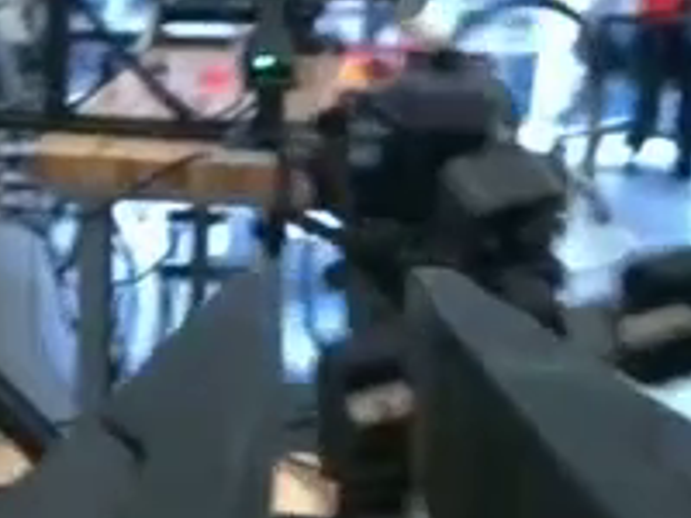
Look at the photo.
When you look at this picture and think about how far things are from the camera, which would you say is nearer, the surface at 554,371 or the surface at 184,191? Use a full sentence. Looking at the surface at 554,371 and the surface at 184,191, the camera sits closer to the surface at 554,371.
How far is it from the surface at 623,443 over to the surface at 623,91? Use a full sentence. The distance separating the surface at 623,443 and the surface at 623,91 is roughly 13.0 feet.
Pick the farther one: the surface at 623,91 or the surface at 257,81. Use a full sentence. For the surface at 623,91 versus the surface at 257,81, the deeper object is the surface at 623,91.
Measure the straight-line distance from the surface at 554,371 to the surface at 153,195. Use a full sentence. The vector from the surface at 554,371 to the surface at 153,195 has a length of 5.2 feet.
